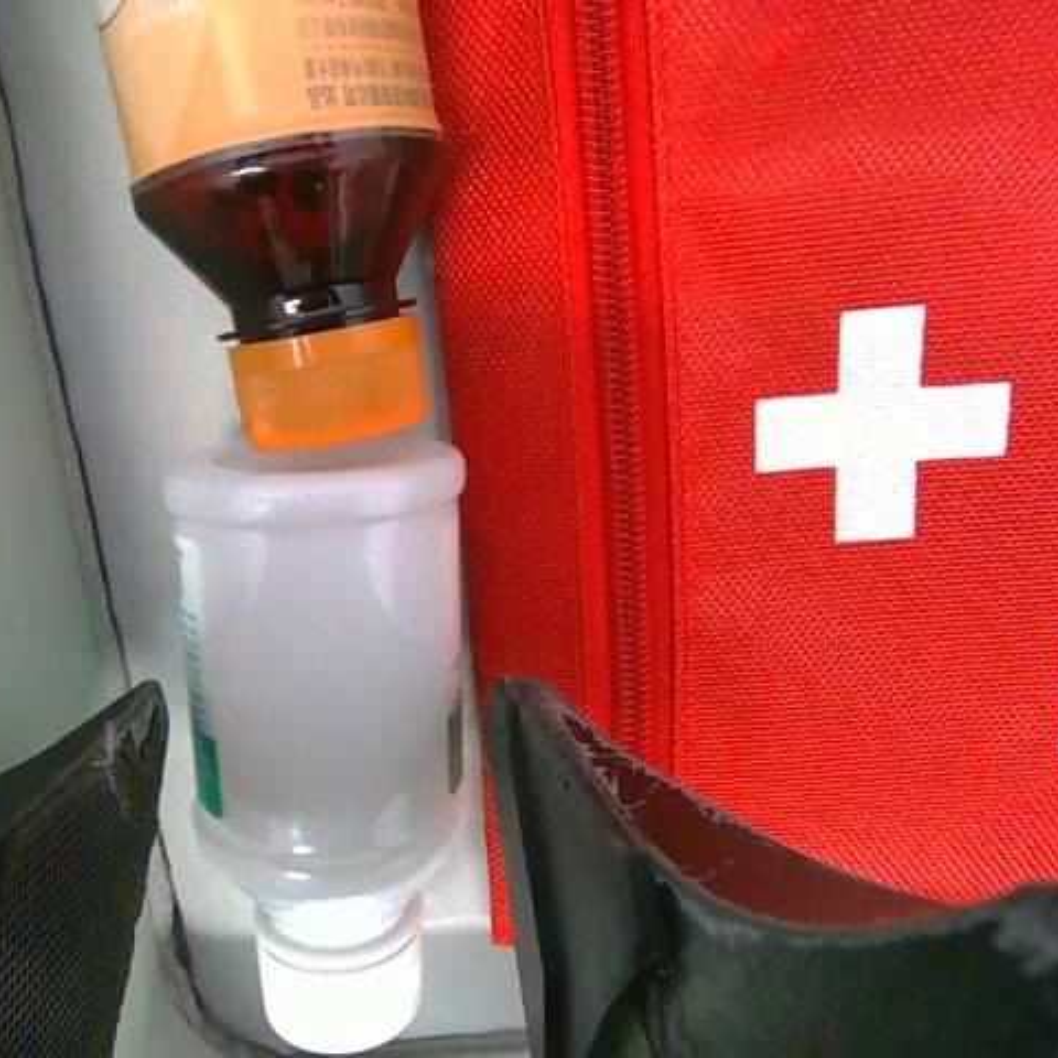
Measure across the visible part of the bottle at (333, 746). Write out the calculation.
Physical size ≈ 3.9 cm
Endpoints: (195, 756), (459, 738)
Size in the image = √((459 − 195)² + (756 − 738)²) = 265 px
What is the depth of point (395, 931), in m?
0.15
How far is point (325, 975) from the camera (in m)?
0.15
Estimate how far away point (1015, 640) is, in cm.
14.9
